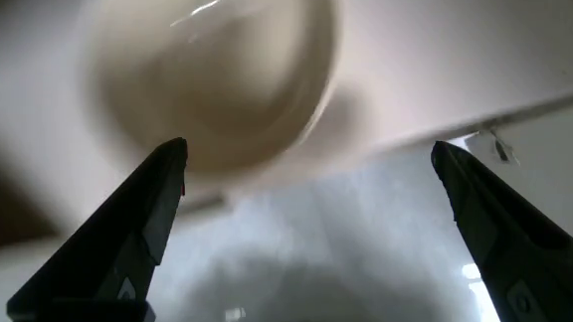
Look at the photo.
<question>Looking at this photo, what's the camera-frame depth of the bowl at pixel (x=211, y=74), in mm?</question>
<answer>247 mm</answer>
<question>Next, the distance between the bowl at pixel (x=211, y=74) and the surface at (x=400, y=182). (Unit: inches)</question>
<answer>18.1 in</answer>
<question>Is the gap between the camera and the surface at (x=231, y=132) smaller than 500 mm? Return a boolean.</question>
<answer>True</answer>
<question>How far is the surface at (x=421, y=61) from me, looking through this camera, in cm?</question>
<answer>20.5 cm</answer>
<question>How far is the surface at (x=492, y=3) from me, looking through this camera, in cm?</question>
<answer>19.5 cm</answer>
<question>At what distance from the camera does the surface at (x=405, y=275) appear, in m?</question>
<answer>0.603 m</answer>
